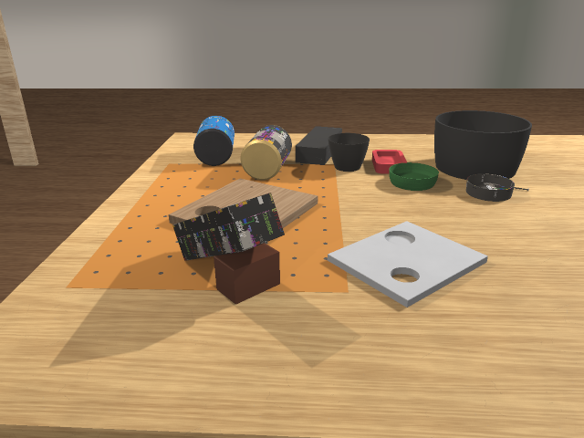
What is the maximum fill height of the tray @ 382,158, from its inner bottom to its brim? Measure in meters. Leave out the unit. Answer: 0.011
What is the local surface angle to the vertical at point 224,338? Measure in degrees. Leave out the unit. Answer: 90
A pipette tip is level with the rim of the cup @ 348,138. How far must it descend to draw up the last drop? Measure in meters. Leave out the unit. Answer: 0.051
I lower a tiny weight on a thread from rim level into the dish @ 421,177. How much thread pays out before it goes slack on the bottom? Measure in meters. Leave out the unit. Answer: 0.018
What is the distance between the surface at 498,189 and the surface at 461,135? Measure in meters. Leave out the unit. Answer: 0.110
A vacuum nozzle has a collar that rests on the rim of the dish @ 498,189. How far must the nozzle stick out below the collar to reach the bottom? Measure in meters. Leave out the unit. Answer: 0.015
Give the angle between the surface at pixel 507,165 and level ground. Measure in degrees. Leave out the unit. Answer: 80
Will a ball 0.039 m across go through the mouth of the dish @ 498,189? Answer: yes
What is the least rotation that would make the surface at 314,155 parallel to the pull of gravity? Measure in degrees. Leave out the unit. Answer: 0
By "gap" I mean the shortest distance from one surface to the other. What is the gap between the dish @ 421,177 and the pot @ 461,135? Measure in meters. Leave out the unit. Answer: 0.035
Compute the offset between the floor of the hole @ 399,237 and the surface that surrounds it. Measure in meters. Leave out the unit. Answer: 0.006
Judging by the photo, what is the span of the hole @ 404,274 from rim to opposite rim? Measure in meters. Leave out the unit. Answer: 0.033
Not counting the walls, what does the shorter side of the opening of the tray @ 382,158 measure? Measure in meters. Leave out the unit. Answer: 0.042
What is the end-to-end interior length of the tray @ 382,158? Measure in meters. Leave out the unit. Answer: 0.073
